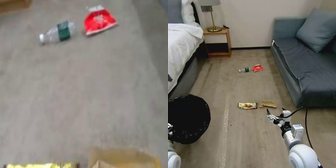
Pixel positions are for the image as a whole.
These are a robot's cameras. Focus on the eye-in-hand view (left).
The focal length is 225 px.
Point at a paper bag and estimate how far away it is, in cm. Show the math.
Position in the image: (125, 167)
Endpoints: (87, 167), (161, 167)
Size in the image = 161 - 87 = 74 px
Physical size ~ 16.6 cm
Depth = focal length * physical size / size in the image = 225 * 16.6 / 74 = 50.5 cm
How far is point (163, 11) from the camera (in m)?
1.083
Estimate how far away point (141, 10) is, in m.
1.144
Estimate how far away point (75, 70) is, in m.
0.896
